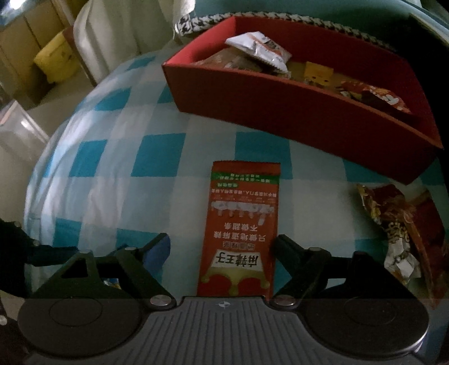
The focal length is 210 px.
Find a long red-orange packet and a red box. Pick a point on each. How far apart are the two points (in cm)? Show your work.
Long red-orange packet: at (241, 227), depth ≈ 15.0 cm
Red box: at (295, 112), depth ≈ 16.7 cm
Difference in the image plane ≈ 10.8 cm
Depth difference = 16.7 - 15.0 = 1.7 cm
Straight-line distance = √(difference in the image plane² + depth difference²) = √(10.8² + 1.7²) = 10.9 cm
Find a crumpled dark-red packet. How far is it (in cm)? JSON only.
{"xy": [398, 227], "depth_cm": 12.9}
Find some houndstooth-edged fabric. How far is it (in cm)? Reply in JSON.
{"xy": [202, 20], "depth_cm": 25.1}
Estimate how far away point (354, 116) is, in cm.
13.8
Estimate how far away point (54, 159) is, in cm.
23.5
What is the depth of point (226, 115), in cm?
21.2
